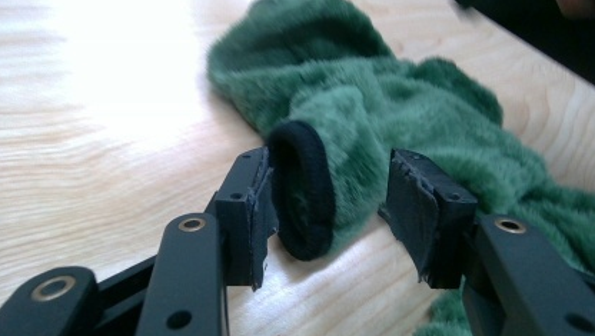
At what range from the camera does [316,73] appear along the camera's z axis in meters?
0.160

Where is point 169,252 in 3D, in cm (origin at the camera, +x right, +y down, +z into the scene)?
(-2.5, 1.7, 6.1)

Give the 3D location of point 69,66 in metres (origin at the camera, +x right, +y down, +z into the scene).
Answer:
(-0.116, -0.052, 0.157)

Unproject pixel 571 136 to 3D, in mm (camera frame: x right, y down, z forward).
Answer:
(228, -26, 255)

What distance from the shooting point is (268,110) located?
155mm

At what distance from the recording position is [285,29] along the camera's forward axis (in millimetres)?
178

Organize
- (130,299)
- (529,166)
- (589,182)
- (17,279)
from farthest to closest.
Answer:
(589,182)
(529,166)
(17,279)
(130,299)

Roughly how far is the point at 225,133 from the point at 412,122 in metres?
0.098

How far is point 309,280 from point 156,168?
7.9cm

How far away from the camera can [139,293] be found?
0.209 ft

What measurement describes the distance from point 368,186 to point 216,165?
0.225ft

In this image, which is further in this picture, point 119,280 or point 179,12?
point 179,12

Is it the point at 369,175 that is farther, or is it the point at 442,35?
the point at 442,35

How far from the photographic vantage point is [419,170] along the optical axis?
0.284 ft

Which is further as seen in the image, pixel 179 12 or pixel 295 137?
pixel 179 12

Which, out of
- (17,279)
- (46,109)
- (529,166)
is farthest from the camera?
(529,166)

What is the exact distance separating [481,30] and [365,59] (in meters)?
0.272

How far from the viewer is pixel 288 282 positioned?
0.115 m

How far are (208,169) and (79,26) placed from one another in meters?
0.126

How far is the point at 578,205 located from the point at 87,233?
0.231 meters

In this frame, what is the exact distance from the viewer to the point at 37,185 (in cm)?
11.4

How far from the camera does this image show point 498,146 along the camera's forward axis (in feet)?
0.551

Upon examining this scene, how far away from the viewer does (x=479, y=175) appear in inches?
5.54
